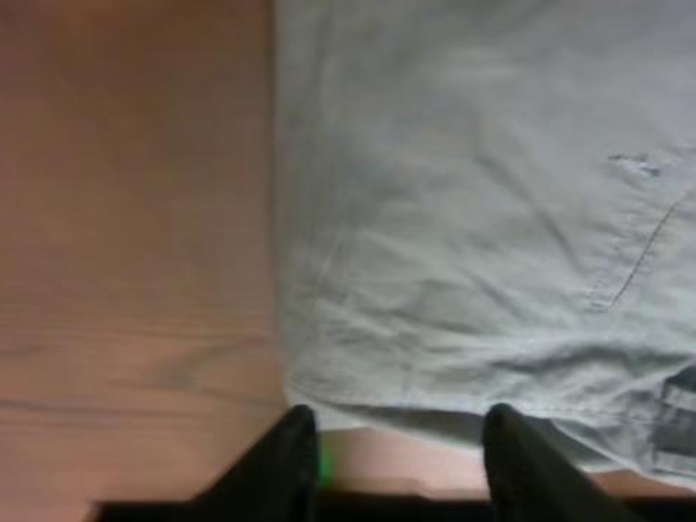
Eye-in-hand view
lateral delta fingertips to the fabric at column 596, row 218
(Unit: millimeters) -> 84 mm right
Forward gap along the approach axis between gripper tips and the fabric at column 596, row 218, in millimeters? -> Roughly 119 mm
